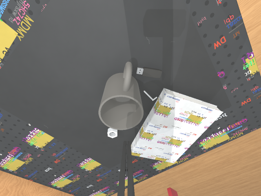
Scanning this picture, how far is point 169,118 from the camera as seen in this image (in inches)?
11.73

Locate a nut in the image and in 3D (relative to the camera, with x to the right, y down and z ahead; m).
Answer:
[112,134], at (-0.050, 0.099, 0.347)

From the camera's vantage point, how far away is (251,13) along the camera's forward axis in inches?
28.94

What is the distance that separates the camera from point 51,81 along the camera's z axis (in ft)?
0.86

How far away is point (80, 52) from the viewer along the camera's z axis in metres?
0.23

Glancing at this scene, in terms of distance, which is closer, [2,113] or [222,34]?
[222,34]

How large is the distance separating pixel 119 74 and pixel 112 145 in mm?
235

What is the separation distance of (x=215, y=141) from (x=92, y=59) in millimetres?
425

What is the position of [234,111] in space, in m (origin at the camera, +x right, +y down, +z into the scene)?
(0.270, 0.036, 0.329)

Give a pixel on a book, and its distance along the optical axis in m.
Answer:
[173,126], 0.314 m

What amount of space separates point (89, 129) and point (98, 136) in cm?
3.6

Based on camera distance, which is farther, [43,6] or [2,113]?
[2,113]

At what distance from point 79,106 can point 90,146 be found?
0.15 metres

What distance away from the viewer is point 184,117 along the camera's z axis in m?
0.30

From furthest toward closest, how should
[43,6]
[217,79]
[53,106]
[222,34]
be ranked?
[53,106] → [217,79] → [222,34] → [43,6]

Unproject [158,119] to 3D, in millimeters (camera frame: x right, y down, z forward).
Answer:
(67, 51, 299)

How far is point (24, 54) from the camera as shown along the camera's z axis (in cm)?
23.1

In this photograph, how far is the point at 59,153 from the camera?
0.40m

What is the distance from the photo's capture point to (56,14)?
20.1 cm

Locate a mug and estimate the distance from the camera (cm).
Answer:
(121, 107), 27.5 cm

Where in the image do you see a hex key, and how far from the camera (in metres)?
(149, 96), 0.288 metres
